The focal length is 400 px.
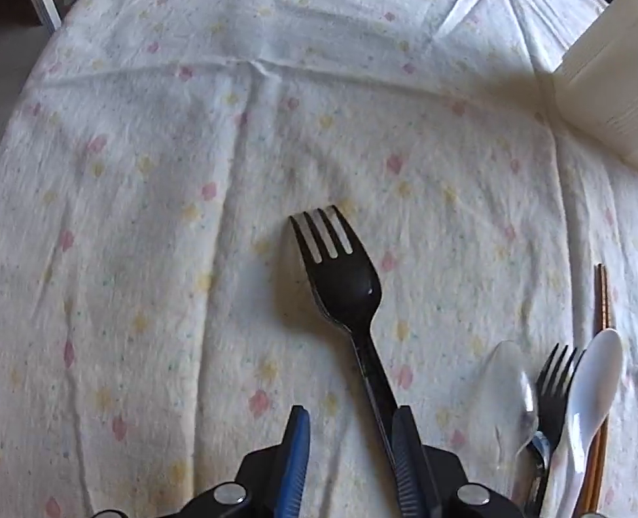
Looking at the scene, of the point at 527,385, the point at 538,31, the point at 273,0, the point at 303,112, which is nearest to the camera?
the point at 527,385

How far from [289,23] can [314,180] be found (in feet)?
0.361

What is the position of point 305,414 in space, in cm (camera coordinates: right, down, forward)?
(-0.5, 4.7, 11.6)

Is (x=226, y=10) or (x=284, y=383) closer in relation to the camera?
(x=284, y=383)

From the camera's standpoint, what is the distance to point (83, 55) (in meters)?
0.187

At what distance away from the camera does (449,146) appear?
0.640 ft

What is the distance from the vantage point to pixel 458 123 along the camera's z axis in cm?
20.1

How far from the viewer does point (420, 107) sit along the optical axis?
0.200m

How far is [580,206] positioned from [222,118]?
0.200 m

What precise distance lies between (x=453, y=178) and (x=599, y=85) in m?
0.117

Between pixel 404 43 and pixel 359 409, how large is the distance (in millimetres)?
204

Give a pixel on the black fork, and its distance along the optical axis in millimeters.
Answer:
(348, 297), 152 millimeters

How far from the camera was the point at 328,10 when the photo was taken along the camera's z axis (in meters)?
0.216

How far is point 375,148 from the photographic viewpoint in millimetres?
188

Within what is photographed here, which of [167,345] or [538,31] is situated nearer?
[167,345]

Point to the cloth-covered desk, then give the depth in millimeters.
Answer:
[158, 218], 164 millimeters

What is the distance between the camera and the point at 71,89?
0.179m

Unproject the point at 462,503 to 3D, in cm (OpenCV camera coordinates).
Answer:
(2.8, 4.8, 6.5)

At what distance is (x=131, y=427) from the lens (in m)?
0.138
